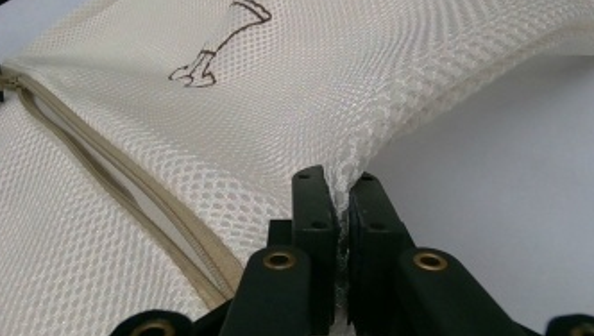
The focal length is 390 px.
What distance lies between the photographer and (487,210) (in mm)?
167

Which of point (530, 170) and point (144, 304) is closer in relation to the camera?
point (144, 304)

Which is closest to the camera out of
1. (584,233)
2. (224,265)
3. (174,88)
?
(224,265)

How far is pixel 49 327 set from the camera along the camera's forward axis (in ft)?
0.42

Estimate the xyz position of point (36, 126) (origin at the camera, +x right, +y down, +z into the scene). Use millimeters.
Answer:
(-136, -22, 203)

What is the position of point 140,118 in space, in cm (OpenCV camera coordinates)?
(-7.8, -2.4, 19.6)

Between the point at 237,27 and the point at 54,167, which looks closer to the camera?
the point at 54,167

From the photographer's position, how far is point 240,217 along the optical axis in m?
0.12

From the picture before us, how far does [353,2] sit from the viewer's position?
22.0 cm

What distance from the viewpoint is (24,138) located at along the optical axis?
0.20m

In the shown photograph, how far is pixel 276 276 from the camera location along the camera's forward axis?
2.63 inches

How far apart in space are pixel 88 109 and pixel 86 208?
2.23 inches

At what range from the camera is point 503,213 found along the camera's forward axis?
16.5 cm

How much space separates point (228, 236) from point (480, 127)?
14.1 centimetres

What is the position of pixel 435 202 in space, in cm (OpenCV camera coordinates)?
(6.2, 1.6, 17.4)

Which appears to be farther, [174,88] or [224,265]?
[174,88]

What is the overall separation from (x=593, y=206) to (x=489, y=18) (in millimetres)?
89

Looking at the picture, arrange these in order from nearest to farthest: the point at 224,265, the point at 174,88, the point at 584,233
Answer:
1. the point at 224,265
2. the point at 584,233
3. the point at 174,88

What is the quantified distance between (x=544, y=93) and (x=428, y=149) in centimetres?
6.9

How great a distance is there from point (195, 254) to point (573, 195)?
15.6 centimetres

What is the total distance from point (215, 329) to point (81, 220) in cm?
12.2

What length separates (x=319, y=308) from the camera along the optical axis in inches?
3.11

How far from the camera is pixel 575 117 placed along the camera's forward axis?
18.7 centimetres
